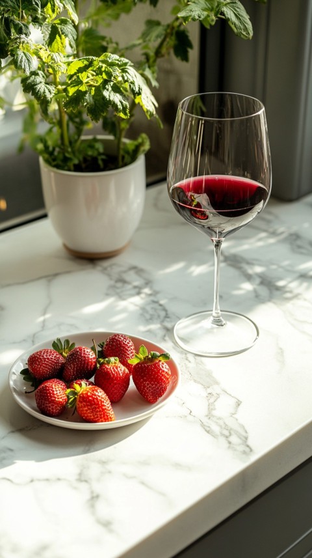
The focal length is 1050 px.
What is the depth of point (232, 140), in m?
0.876
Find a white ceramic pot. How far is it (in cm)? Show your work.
Location: (94, 207)
Endpoints: (46, 208), (143, 206)
Apparent size = √((143 − 46)² + (208 − 206)²) = 97 px
Actual size ≈ 10.0 cm
Depth = focal length × actual size / apparent size = 1050 × 10.0 / 97 = 108.2 cm
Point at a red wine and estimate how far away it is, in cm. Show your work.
Location: (219, 203)
Endpoints: (172, 202), (264, 203)
Apparent size = √((264 − 172)² + (203 − 202)²) = 92 px
Actual size ≈ 7.8 cm
Depth = focal length × actual size / apparent size = 1050 × 7.8 / 92 = 89.0 cm
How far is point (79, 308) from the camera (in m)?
1.028
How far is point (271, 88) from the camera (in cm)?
121.0
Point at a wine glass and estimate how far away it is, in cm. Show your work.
Location: (218, 198)
Endpoints: (216, 356), (221, 92)
Apparent size = √((221 − 216)² + (356 − 92)²) = 264 px
Actual size ≈ 22.2 cm
Depth = focal length × actual size / apparent size = 1050 × 22.2 / 264 = 88.3 cm
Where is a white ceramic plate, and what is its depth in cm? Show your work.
Location: (121, 408)
Endpoints: (10, 385), (175, 390)
Apparent size = √((175 − 10)² + (390 − 385)²) = 165 px
Actual size ≈ 13.7 cm
Depth = focal length × actual size / apparent size = 1050 × 13.7 / 165 = 87.2 cm
